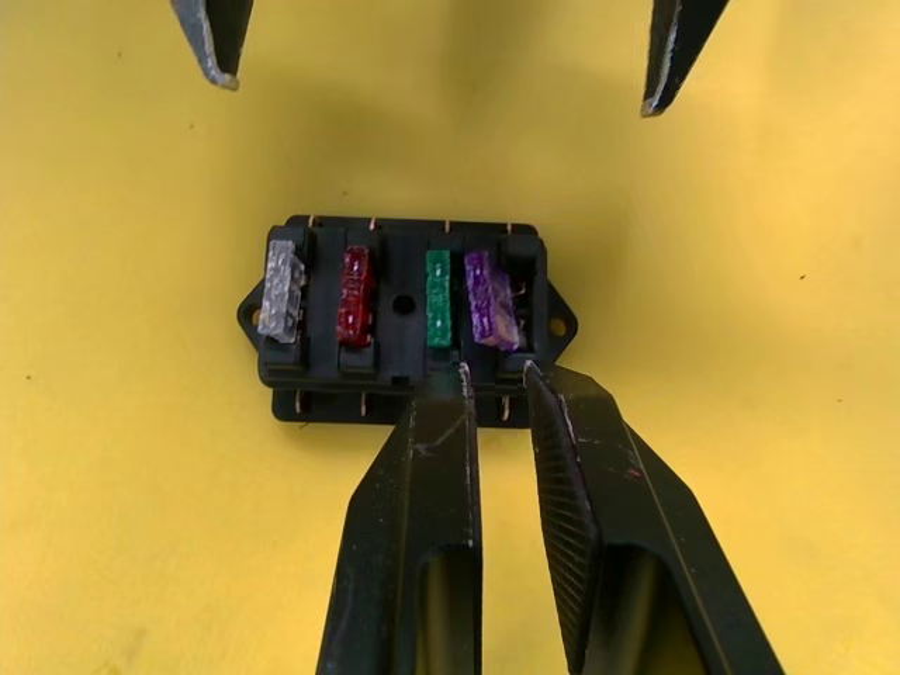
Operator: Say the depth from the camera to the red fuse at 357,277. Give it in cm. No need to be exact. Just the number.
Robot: 12
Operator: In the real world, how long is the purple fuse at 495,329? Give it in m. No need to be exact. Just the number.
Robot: 0.02
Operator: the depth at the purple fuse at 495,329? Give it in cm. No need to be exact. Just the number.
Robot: 12
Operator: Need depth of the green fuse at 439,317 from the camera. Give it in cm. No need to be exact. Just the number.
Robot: 12
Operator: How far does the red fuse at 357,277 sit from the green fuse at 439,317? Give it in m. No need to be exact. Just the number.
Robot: 0.02
